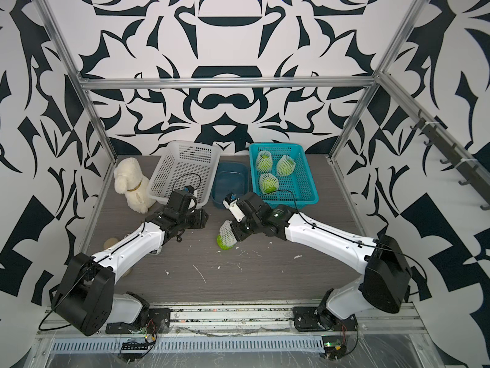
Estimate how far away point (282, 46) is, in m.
0.858
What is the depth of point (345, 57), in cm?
88.6
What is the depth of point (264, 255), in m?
0.898
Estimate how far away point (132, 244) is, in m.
0.519
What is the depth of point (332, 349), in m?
0.716
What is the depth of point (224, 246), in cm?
87.7
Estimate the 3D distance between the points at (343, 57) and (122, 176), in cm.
95.9
